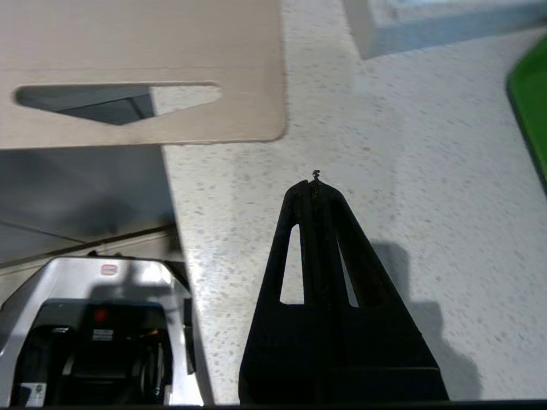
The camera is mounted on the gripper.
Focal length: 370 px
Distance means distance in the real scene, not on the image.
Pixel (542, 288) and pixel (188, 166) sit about 28.3 centimetres from each other.
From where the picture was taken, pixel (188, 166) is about 27.9 centimetres away.
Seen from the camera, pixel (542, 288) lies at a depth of 27.2 centimetres.
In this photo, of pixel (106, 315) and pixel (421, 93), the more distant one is pixel (106, 315).
